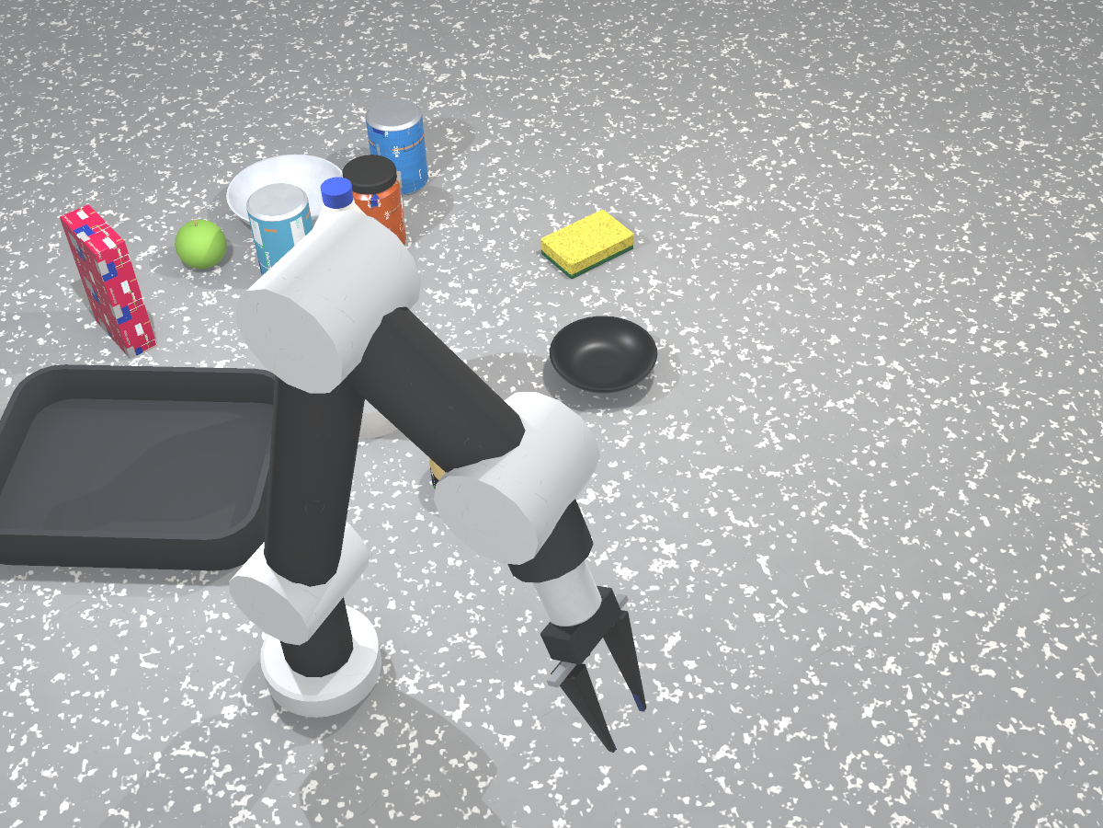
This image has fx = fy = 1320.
direct distance the sponge at [586, 244]–the box at [108, 280] (m): 0.6
direct distance the bowl at [603, 354]–the can at [278, 221] (m): 0.4
direct distance the spot at [719, 113]–the spot at [346, 661] (m): 1.0
direct distance the spot at [122, 391]–the spot at [19, 390] (m): 0.1
direct distance the spot at [24, 416]–the spot at [591, 261] (m): 0.7
the spot at [346, 661] camera distance (m): 1.2
the can at [278, 221] depth (m): 1.6
